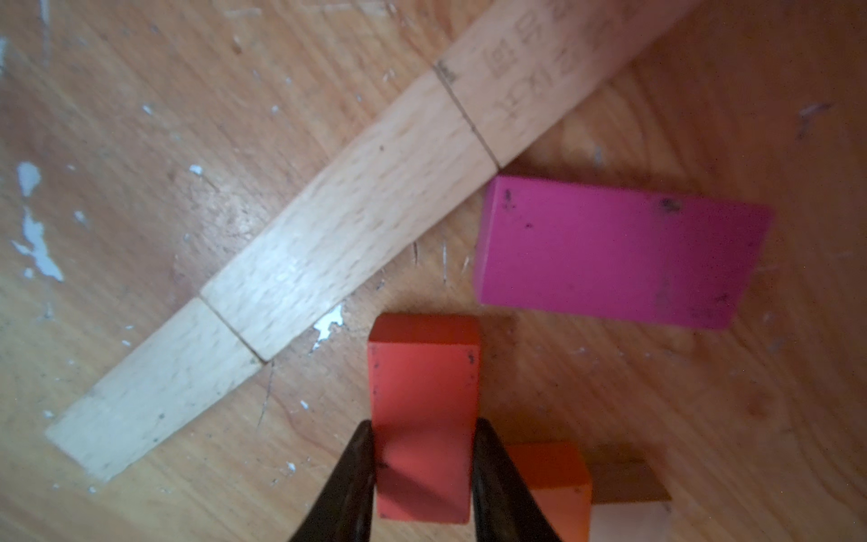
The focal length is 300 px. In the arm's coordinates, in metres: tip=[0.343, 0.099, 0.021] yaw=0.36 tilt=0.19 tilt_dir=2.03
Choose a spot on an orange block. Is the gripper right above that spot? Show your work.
Orange block: at (548, 478)
Where the gripper would land: (427, 438)
Gap right in the picture ≈ 0.037 m
Gap up in the picture ≈ -0.009 m
Picture right, in the arm's axes = (cos(yaw), sin(yaw)) = (cos(0.36), sin(0.36)) = (0.936, 0.352)
Picture up, in the arm's axes = (-sin(yaw), cos(yaw)) = (-0.352, 0.936)
Move = gap right × picture right + gap up × picture up = 0.037 × (0.936, 0.352) + (-0.009) × (-0.352, 0.936) = (0.038, 0.005) m
Target = tip + move = (0.343, 0.099) + (0.038, 0.005) = (0.381, 0.104) m
Distance to move = √(0.038² + 0.005²) = 0.038 m
Lined up (within 0.02 m)? 0.038 ≥ 0.02, so no
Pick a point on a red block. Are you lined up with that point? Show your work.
Red block: at (421, 375)
Where the gripper would land: (427, 438)
Gap right in the picture ≈ -0.001 m
Gap up in the picture ≈ 0.026 m
Picture right, in the arm's axes = (cos(yaw), sin(yaw)) = (cos(0.36), sin(0.36)) = (0.936, 0.352)
Picture up, in the arm's axes = (-sin(yaw), cos(yaw)) = (-0.352, 0.936)
Move = gap right × picture right + gap up × picture up = -0.001 × (0.936, 0.352) + 0.026 × (-0.352, 0.936) = (-0.010, 0.024) m
Target = tip + move = (0.343, 0.099) + (-0.010, 0.024) = (0.333, 0.123) m
Distance to move = √((-0.010)² + 0.024²) = 0.026 m
Lined up (within 0.02 m)? 0.026 ≥ 0.02, so no
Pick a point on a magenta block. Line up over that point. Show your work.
Magenta block: at (619, 249)
Where the gripper would land: (427, 438)
Gap right in the picture ≈ 0.044 m
Gap up in the picture ≈ 0.059 m
Picture right, in the arm's axes = (cos(yaw), sin(yaw)) = (cos(0.36), sin(0.36)) = (0.936, 0.352)
Picture up, in the arm's axes = (-sin(yaw), cos(yaw)) = (-0.352, 0.936)
Move = gap right × picture right + gap up × picture up = 0.044 × (0.936, 0.352) + 0.059 × (-0.352, 0.936) = (0.020, 0.071) m
Target = tip + move = (0.343, 0.099) + (0.020, 0.071) = (0.363, 0.170) m
Distance to move = √(0.020² + 0.071²) = 0.074 m
Lined up to begin with (within 0.02 m)? 0.074 ≥ 0.02, so no
